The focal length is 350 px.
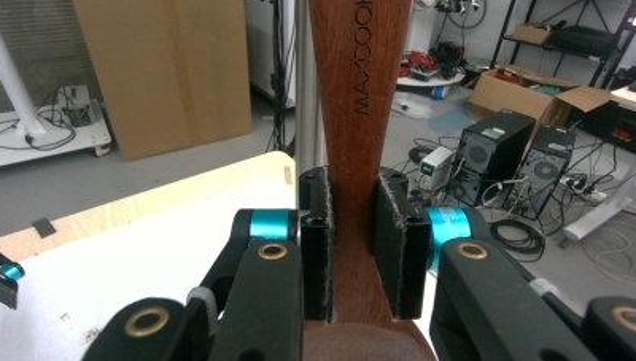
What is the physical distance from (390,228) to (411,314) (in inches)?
0.82

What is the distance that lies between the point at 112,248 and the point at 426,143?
6.512ft

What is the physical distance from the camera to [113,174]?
173.5cm

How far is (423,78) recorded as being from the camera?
109.83 inches

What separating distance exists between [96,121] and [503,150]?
7.114 ft

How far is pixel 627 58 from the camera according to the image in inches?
92.19

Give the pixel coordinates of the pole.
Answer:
[302,81]

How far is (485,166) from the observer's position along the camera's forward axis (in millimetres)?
1532

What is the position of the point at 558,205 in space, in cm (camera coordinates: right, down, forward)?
(118.7, 12.6, 170.0)

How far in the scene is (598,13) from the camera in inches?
96.24

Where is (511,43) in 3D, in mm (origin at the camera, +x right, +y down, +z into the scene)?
(1604, -1136, 2874)

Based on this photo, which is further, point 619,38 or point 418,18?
point 418,18

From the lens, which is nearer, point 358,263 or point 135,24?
point 358,263

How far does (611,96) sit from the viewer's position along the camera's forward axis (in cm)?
115.7

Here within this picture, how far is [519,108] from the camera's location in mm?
2267

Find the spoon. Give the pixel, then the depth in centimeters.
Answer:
[356,113], 8.3 centimeters

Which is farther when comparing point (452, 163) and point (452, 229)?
point (452, 163)

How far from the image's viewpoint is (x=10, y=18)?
6.152 feet

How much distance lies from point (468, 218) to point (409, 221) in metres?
0.018
